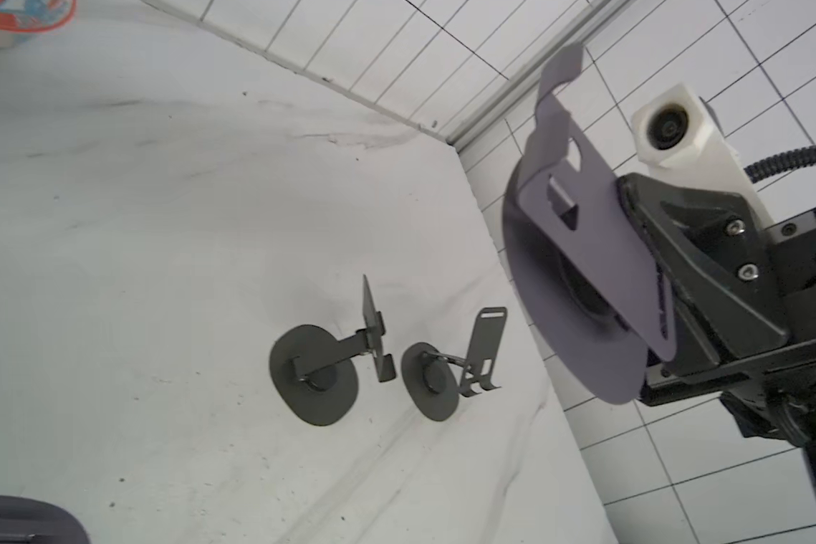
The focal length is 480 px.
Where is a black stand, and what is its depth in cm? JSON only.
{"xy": [428, 375], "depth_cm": 51.9}
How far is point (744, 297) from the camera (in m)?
0.171
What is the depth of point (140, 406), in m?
0.304
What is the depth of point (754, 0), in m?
0.627
